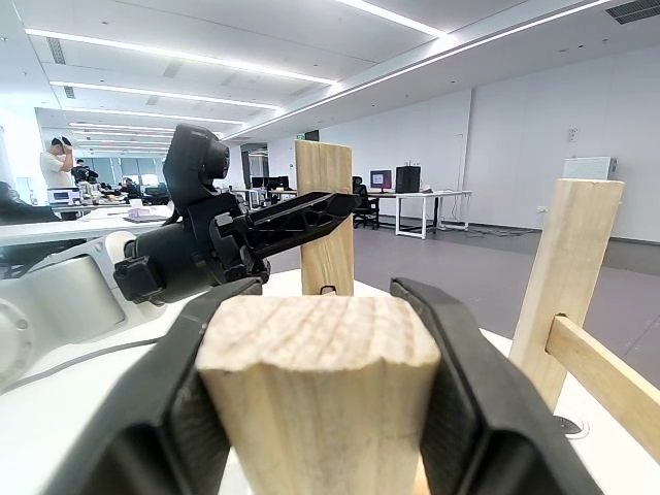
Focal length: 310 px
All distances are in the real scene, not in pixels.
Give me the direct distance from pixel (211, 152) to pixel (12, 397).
409 mm
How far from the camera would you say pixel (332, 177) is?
192 mm
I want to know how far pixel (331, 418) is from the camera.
64 mm
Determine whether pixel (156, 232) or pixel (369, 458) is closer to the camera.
pixel (369, 458)
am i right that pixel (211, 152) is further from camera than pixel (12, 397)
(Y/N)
N
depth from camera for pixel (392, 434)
67 mm
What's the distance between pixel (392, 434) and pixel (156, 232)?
183 mm
